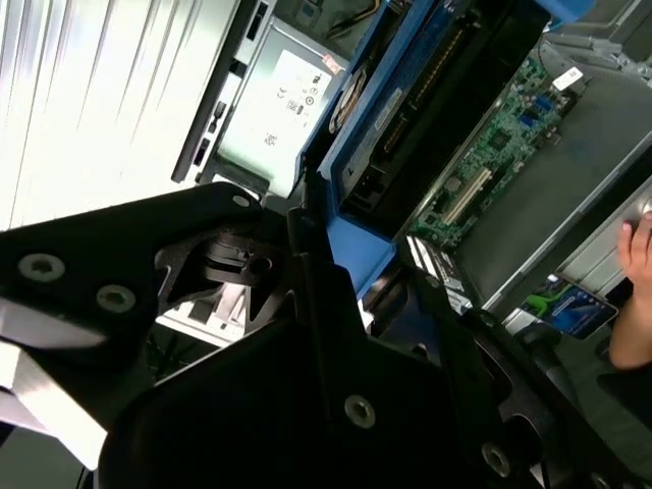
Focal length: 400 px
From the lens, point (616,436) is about 81.9 inches away.
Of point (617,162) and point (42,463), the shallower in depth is point (617,162).
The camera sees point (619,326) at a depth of 24.9 inches.
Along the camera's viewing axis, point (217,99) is 12.4 inches out.
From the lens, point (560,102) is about 18.1 inches away.
